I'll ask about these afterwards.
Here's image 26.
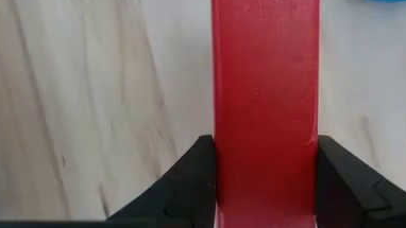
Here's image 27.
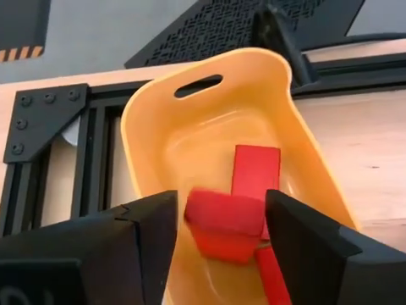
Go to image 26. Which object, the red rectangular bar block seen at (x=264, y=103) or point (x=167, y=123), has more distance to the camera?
Point (x=167, y=123)
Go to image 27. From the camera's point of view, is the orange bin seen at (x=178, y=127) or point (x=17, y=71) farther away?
Point (x=17, y=71)
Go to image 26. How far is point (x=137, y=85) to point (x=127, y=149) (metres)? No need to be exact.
Around 0.03 m
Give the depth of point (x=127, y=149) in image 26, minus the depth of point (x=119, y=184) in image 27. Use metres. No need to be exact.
-0.04 m
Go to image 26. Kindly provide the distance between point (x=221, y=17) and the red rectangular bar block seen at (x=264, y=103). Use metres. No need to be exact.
Around 0.03 m
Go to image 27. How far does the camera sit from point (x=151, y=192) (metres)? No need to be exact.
Around 0.16 m
